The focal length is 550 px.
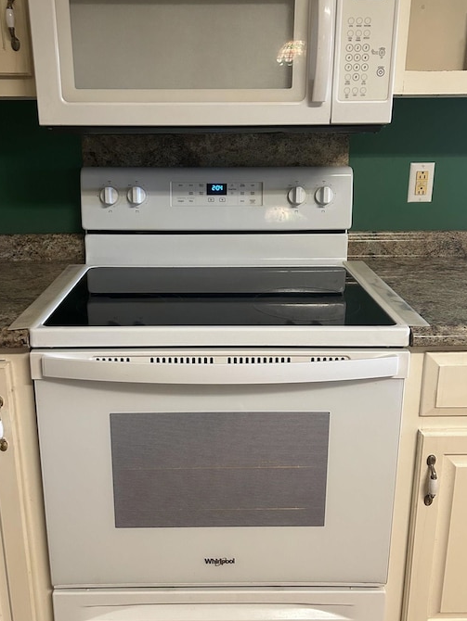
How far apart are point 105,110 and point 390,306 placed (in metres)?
0.75

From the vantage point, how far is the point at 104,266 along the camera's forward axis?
60.2 inches

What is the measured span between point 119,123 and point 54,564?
0.97 meters

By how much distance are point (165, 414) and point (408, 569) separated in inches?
26.1

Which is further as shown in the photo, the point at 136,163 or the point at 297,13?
the point at 136,163

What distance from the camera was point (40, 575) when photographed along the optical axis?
125 cm

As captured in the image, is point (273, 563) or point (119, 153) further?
point (119, 153)

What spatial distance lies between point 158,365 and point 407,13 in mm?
917

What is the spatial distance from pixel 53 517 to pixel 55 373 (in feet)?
1.10

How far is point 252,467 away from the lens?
1150 millimetres

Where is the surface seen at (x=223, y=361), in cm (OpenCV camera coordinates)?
(-2, 10, 108)

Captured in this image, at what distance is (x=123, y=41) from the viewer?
1.15 metres

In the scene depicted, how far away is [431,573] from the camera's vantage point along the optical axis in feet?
4.23

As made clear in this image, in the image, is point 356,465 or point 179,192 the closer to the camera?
point 356,465

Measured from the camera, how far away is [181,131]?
1258 mm

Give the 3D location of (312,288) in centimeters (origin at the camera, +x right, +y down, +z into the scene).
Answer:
(19, -5, 137)

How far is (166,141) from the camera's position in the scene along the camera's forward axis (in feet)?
4.95

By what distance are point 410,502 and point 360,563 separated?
171 millimetres

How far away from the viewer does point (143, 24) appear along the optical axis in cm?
114

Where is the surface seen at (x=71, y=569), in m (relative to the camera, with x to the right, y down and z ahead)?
(-0.35, 0.56, 1.22)

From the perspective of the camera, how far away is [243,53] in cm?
117
